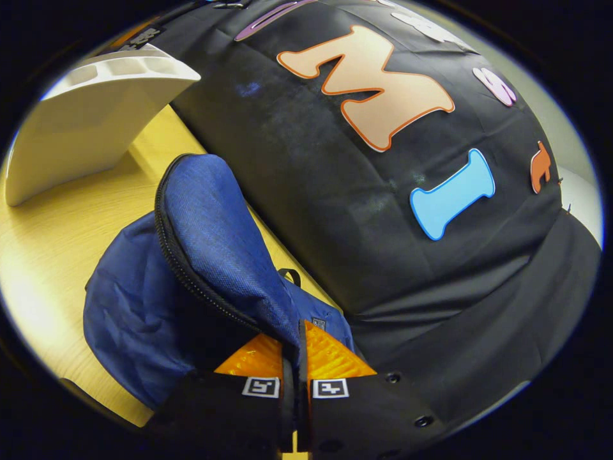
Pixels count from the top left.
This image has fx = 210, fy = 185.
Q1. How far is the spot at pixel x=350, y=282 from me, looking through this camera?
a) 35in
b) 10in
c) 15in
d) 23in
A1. d) 23in

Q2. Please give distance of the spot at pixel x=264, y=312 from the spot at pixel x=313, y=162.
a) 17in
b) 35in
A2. a) 17in

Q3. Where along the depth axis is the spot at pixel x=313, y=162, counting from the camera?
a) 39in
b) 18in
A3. b) 18in

